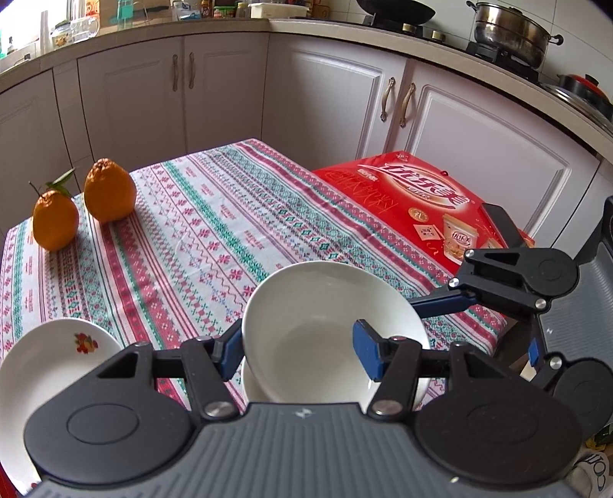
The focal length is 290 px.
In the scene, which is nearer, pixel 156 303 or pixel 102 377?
pixel 102 377

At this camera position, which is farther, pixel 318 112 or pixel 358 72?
pixel 318 112

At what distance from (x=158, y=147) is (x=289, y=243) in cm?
87.5

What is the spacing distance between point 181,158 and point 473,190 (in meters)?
0.73

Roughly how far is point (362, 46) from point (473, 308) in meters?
0.79

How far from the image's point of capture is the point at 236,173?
0.48 m

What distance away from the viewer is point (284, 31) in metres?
0.79

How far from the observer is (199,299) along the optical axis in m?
0.29

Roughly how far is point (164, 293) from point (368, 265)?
244 mm

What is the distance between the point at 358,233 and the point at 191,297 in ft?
0.77

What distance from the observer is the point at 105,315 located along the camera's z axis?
0.25 meters

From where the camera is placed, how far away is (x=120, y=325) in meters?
0.24

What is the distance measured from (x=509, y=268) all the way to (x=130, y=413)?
0.661 ft

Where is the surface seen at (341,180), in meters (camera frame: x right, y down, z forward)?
(0.070, -0.144, 0.515)

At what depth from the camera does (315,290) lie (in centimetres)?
17.9

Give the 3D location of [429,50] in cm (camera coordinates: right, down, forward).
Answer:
(31.3, -51.7, 52.3)

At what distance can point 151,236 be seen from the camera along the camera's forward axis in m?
0.34

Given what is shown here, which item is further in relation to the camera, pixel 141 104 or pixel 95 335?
pixel 141 104

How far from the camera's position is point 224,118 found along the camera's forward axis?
1.05m

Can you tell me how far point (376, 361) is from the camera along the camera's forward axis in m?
0.11

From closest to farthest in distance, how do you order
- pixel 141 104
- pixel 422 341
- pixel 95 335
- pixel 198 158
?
pixel 422 341 → pixel 95 335 → pixel 198 158 → pixel 141 104

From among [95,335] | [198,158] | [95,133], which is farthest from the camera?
[95,133]

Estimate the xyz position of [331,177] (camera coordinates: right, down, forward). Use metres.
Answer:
(0.053, -0.151, 0.520)
